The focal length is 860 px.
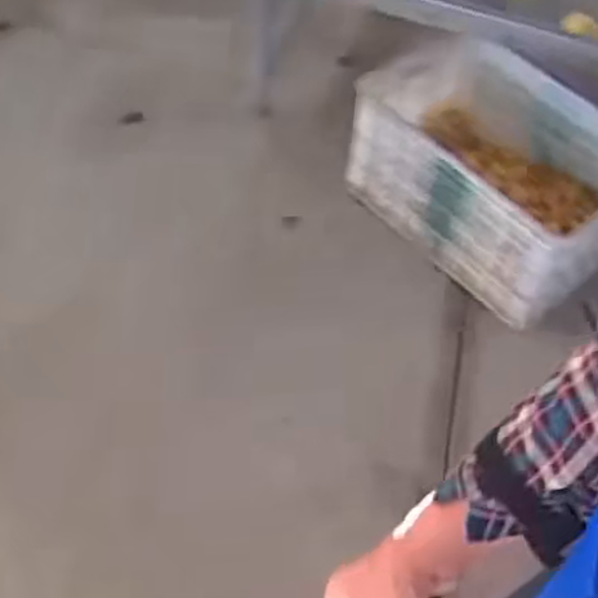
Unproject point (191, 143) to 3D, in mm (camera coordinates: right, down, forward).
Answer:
(-257, -371, 2061)

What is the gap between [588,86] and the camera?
66.87 inches

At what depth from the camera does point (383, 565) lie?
1.946 feet

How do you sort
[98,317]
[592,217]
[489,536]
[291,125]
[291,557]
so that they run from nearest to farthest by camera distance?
[489,536]
[592,217]
[291,557]
[98,317]
[291,125]

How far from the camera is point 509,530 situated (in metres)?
0.554

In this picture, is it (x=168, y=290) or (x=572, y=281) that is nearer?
(x=572, y=281)

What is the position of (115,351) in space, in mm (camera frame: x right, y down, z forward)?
(-377, 107, 1787)

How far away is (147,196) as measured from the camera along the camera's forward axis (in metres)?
1.886

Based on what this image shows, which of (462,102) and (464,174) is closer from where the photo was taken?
(464,174)

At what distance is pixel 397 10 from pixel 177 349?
0.837 m

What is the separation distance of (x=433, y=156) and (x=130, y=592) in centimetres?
98.6

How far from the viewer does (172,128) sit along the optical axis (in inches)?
80.98

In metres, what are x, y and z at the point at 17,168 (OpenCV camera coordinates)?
(-0.585, -0.272, 1.803)

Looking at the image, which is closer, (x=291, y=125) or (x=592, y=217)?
(x=592, y=217)

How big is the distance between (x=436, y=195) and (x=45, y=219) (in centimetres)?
80.7

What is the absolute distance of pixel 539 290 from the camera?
1.600m

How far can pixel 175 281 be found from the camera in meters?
1.892

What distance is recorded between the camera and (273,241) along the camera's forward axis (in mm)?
1913

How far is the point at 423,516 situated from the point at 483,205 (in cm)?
109.1

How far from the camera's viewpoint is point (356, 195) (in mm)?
1905

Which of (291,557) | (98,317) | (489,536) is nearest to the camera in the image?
(489,536)

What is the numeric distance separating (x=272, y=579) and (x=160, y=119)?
1.065 metres

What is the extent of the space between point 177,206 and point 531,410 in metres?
1.420
